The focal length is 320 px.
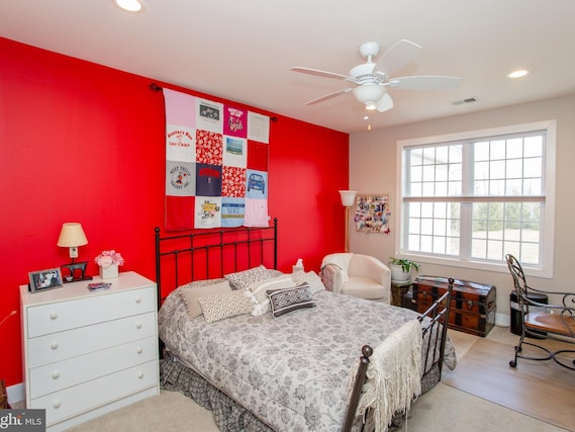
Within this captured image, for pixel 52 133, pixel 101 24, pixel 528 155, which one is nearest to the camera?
pixel 101 24

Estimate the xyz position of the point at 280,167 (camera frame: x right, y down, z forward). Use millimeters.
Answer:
(-87, -639, 4170)

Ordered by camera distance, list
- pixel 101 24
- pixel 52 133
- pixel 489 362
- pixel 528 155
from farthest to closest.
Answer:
pixel 528 155, pixel 489 362, pixel 52 133, pixel 101 24

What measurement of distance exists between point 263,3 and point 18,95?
1928 mm

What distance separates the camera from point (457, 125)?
412 cm

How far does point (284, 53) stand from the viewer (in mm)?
2432

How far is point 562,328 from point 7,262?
4419 millimetres

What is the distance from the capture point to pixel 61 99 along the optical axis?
2.56m

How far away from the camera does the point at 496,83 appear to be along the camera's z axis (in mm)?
2968

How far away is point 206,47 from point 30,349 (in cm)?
234

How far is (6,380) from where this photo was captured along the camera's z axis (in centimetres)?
241

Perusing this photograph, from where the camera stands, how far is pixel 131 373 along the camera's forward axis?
8.03 ft

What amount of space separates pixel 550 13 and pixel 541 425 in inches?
107

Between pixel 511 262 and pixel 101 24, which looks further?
pixel 511 262

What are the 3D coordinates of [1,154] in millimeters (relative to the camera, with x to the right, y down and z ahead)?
(-2031, -439, 2333)

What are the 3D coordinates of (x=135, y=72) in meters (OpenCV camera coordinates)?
(-1.34, -1.27, 2.86)

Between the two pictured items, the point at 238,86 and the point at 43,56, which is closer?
the point at 43,56

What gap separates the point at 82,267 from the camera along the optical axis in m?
2.59

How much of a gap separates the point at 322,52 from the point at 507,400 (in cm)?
308

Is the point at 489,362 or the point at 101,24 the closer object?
the point at 101,24

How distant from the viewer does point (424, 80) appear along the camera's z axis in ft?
6.26

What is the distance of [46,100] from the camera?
2495 mm

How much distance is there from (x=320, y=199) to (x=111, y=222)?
2.89m
